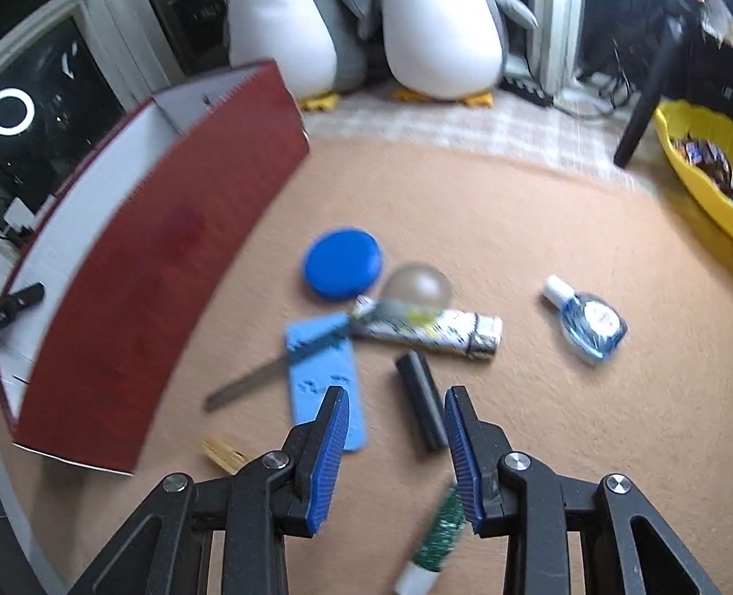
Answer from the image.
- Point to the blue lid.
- (342, 264)
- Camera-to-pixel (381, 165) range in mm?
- approximately 268 millimeters
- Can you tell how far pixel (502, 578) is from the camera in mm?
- approximately 114 millimeters
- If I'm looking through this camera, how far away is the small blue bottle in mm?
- approximately 154 millimeters
